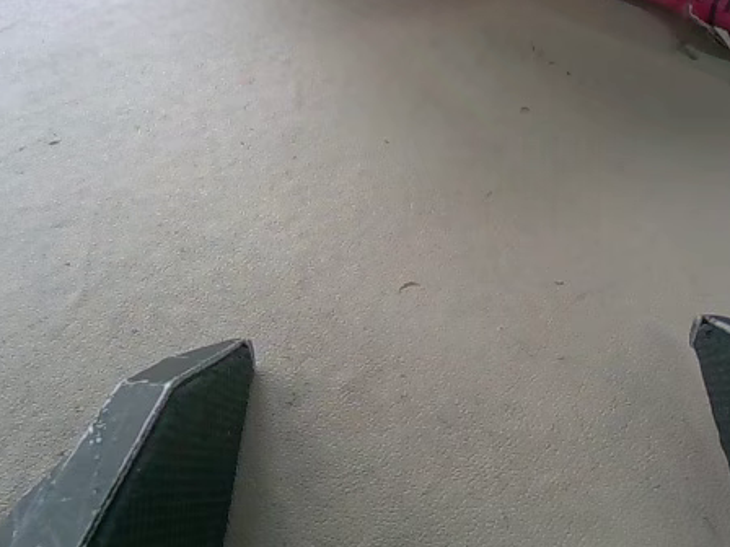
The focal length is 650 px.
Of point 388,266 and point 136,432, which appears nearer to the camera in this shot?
point 136,432

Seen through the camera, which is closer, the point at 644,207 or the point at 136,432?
the point at 136,432

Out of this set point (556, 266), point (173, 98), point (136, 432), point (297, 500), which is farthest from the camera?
point (173, 98)

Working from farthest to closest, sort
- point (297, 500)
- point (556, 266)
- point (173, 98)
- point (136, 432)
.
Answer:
1. point (173, 98)
2. point (556, 266)
3. point (297, 500)
4. point (136, 432)

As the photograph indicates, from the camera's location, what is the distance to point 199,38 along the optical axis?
16.6cm

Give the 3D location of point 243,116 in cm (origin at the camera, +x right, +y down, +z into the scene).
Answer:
(-2.6, -3.4, 14.6)

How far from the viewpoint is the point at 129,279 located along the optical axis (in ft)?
0.385

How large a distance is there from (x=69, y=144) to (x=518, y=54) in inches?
4.15

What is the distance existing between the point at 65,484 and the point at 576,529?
0.066 meters

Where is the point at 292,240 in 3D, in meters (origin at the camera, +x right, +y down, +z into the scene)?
(-0.013, -0.006, 0.123)

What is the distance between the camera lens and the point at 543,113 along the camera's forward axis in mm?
146

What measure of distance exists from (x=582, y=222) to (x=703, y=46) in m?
0.078

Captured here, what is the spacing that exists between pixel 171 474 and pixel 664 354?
0.079 m

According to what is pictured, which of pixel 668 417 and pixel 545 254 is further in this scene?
pixel 545 254

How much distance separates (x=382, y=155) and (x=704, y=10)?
9.3 cm

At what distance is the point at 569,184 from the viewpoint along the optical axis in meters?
0.131

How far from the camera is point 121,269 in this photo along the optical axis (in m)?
0.119

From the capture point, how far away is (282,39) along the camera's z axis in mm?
165

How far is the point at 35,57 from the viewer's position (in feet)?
0.530

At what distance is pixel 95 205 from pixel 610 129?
0.358 feet

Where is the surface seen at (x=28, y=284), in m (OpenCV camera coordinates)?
(-0.059, 0.002, 0.117)

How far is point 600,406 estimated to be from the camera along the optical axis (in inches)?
3.90

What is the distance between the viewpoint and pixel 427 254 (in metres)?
0.120
